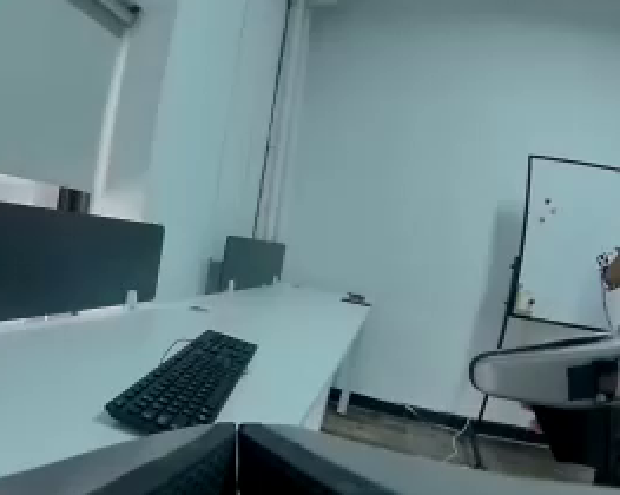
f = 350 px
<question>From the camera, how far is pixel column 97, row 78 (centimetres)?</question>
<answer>93.6cm</answer>
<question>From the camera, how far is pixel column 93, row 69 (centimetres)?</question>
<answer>91.1cm</answer>
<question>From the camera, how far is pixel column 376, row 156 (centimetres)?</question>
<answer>223.0cm</answer>
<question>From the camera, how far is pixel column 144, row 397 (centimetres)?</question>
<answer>40.3cm</answer>
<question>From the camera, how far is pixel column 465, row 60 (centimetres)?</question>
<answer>213.7cm</answer>
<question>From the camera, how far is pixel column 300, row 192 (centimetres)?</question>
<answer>229.9cm</answer>
